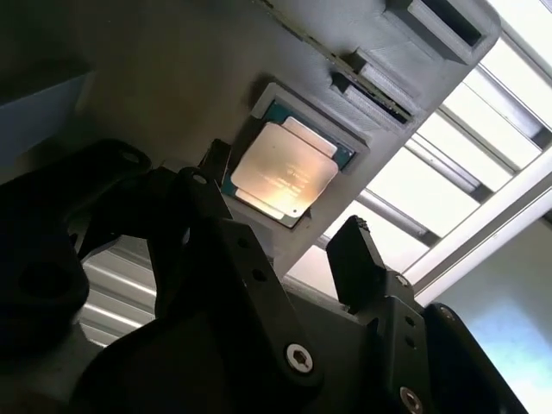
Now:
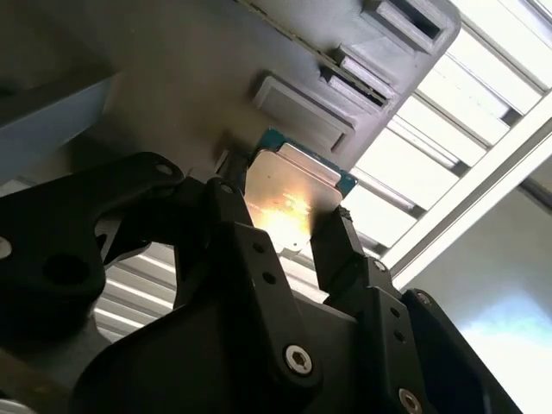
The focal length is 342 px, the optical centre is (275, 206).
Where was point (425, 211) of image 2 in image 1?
[439, 239]
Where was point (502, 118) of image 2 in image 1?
[534, 139]
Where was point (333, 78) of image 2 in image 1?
[350, 88]
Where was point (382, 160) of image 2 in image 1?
[396, 182]
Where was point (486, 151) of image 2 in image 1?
[513, 176]
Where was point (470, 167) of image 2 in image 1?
[493, 193]
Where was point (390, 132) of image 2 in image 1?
[406, 150]
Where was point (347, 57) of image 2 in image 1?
[367, 64]
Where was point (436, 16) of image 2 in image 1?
[480, 20]
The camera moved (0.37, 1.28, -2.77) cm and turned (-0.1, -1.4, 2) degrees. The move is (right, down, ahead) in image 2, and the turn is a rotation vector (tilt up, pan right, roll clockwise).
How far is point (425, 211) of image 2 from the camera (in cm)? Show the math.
Same point in image 1: (439, 239)
Lens distortion: small
Corrected for the turn = (439, 239) rotated by (0.1, 1.4, -2) degrees = (450, 233)
Disparity in x = 450 - 425 = 25 px
Pixels from centre = 450 - 275 = 175 px
Depth = (focal length × move right - pixels from centre × move ahead) / disparity = (342 × 0.37 - 175 × (-2.77)) / 25 = (126.54 - (-484.75)) / 25 = 611.29 / 25 = 24.5 cm
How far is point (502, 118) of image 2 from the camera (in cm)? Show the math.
Same point in image 1: (534, 139)
Lens distortion: small
Corrected for the turn = (534, 139) rotated by (0.1, 1.4, -2) degrees = (545, 128)
Disparity in x = 545 - 502 = 43 px
Pixels from centre = 545 - 275 = 270 px
Depth = (focal length × move right - pixels from centre × move ahead) / disparity = (342 × 0.37 - 270 × (-2.77)) / 43 = (126.54 - (-747.9)) / 43 = 874.44 / 43 = 20.3 cm
